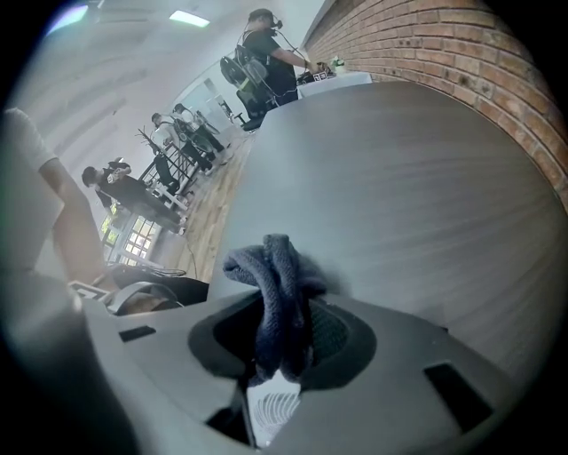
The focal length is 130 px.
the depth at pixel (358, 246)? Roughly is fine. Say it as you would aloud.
twelve centimetres
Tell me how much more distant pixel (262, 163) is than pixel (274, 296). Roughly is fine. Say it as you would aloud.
nineteen centimetres
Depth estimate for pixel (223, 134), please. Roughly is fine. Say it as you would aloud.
three hundred forty-six centimetres
